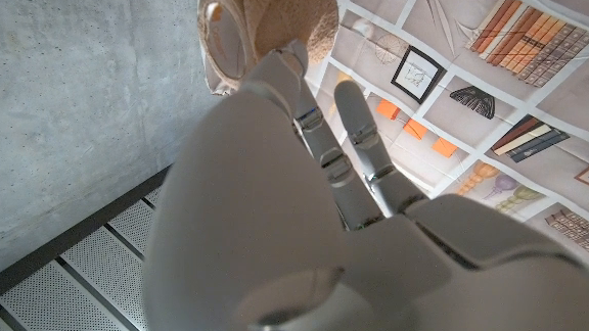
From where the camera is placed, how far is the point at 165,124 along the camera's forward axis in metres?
1.254

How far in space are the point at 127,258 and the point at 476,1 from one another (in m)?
1.555

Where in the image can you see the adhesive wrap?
(273, 26)

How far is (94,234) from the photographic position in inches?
44.28

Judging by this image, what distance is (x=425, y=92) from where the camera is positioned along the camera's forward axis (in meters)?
0.623

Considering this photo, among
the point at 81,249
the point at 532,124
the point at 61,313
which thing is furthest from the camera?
the point at 81,249

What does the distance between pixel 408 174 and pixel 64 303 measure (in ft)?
4.730

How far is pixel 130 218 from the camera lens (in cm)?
123.0

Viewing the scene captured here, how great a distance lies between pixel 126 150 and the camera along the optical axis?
44.35 inches

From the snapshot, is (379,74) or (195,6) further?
(195,6)

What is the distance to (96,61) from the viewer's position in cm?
80.6

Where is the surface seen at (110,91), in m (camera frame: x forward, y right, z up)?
(0.906, -0.709, 0.262)

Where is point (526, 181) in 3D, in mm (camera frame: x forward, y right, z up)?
(592, 618, -40)

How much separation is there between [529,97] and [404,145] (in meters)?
0.289

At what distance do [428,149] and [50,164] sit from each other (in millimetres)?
1329

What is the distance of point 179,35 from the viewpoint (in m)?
1.019

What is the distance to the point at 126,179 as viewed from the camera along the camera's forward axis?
1.230 metres

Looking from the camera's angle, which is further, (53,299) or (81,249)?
(81,249)
